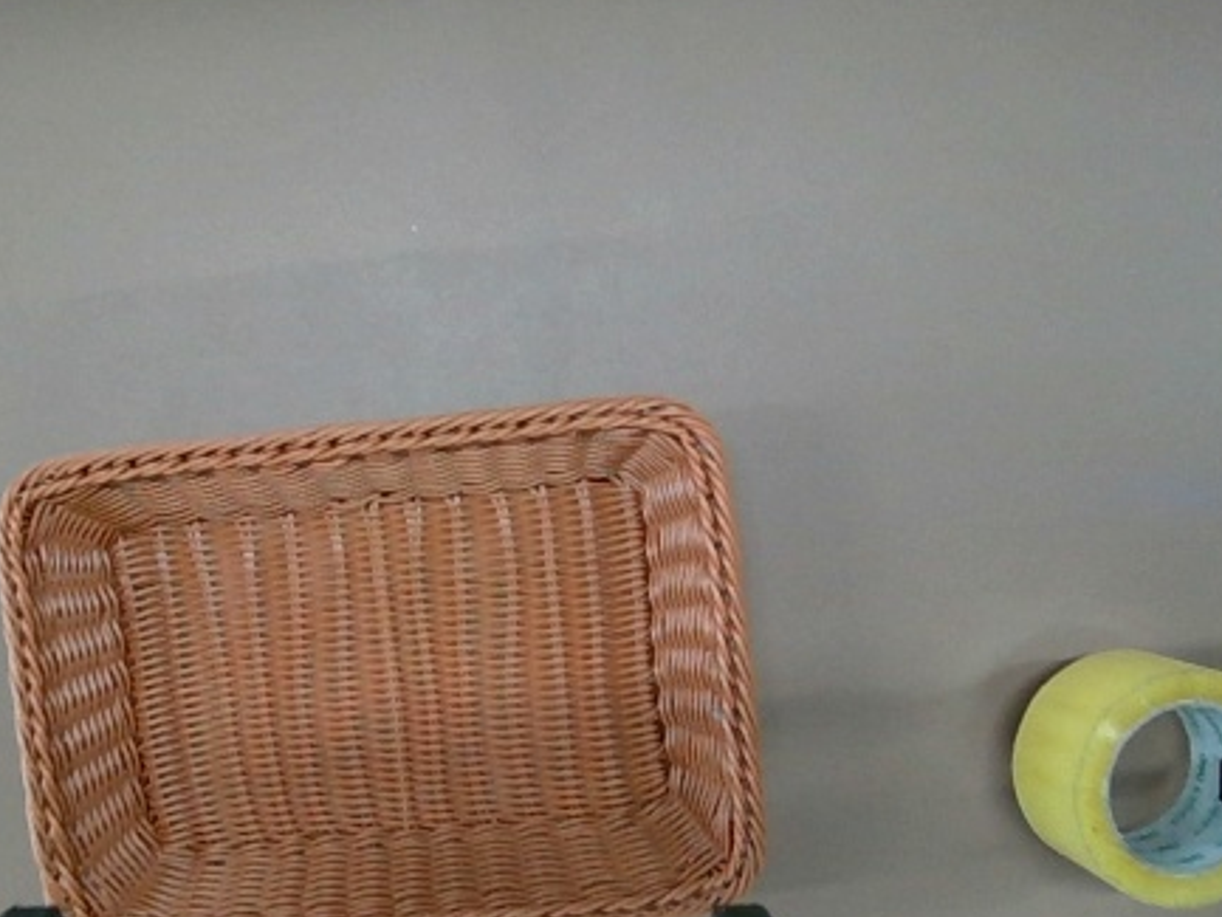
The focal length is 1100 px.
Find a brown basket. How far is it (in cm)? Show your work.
Location: (399, 681)
Edge pixels: (20, 719), (745, 649)
Size in the image = sqrt((745 - 20)**2 + (719 - 649)**2) = 728 px
True size ~ 33.1 cm
Distance from the camera = focal length * true size / size in the image = 1100 * 33.1 / 728 = 50.0 cm
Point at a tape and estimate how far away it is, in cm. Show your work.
Location: (1195, 856)
Edge pixels: (1120, 886), (1182, 663)
Size in the image = sqrt((1182 - 1120)**2 + (886 - 663)**2) = 231 px
True size ~ 10.9 cm
Distance from the camera = focal length * true size / size in the image = 1100 * 10.9 / 231 = 51.9 cm
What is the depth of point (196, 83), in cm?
54.7
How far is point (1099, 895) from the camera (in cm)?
55.6
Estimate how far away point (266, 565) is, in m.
0.551
